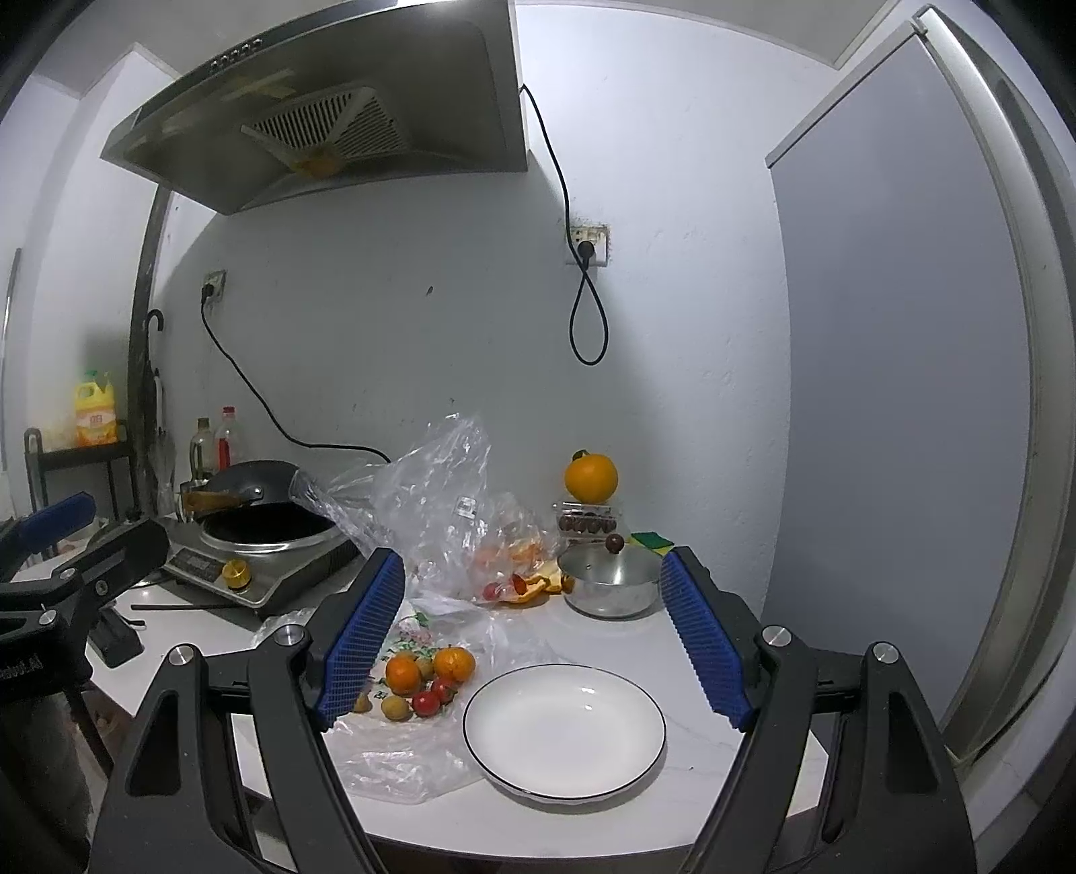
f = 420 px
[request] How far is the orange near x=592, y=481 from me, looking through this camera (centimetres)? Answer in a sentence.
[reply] The range from the camera to the orange near x=592, y=481 is 71.6 cm.
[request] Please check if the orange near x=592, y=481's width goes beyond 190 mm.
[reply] Nope
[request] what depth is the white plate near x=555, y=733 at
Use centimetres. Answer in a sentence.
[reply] From the viewpoint of this photo, the white plate near x=555, y=733 is 31.1 cm away.
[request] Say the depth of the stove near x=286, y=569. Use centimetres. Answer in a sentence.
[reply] From the lens, the stove near x=286, y=569 is about 46.5 cm away.
